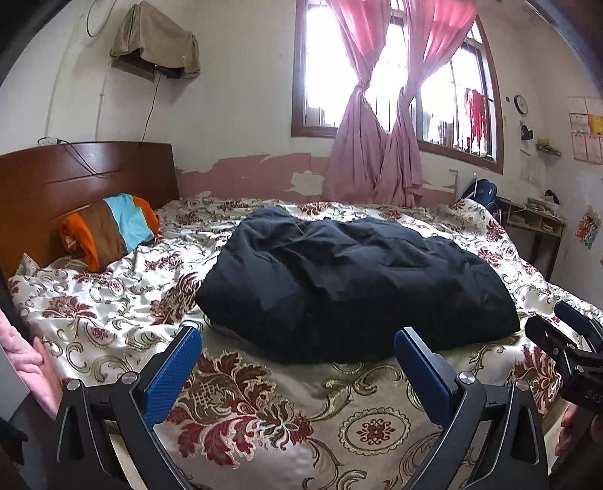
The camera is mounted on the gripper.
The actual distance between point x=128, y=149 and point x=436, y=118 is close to 2.07 metres.
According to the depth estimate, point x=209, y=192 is 1.56 metres from the camera.
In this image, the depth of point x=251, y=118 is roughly 1.35 metres.
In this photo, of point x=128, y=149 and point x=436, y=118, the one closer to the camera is point x=128, y=149.
